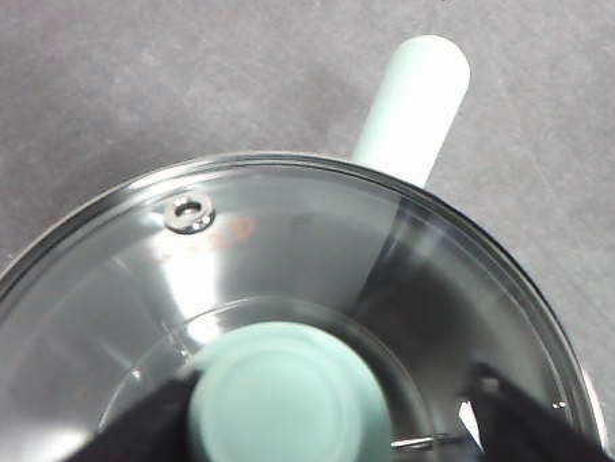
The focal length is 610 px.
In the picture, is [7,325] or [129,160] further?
[129,160]

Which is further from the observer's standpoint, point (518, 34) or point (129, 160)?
point (518, 34)

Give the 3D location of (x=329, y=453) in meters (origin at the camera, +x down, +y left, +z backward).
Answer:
(0.038, -0.004, -0.106)

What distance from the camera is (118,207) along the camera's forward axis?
0.171 meters

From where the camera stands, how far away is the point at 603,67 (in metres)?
0.388

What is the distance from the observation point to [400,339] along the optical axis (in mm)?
188

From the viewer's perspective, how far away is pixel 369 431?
4.64 inches

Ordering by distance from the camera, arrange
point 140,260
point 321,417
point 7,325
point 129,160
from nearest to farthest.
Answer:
point 321,417 < point 7,325 < point 140,260 < point 129,160

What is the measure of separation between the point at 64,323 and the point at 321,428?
0.089 metres

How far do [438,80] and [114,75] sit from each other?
21.5 cm

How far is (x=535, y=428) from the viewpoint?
3.57 inches

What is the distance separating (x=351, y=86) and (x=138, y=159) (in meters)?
0.132

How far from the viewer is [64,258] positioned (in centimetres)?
16.5

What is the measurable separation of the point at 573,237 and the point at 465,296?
0.621ft

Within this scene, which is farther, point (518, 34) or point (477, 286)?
point (518, 34)

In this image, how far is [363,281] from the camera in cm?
18.8

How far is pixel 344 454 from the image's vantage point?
10.7 cm

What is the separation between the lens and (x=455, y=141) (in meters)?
0.359

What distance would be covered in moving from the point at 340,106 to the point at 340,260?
19.6 centimetres

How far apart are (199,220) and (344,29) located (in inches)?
9.87

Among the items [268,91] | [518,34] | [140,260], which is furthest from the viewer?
[518,34]

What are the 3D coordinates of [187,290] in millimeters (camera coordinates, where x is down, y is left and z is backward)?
(18, 35, -184)

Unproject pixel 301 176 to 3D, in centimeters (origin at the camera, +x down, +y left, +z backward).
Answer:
(-1.6, 0.2, -18.2)
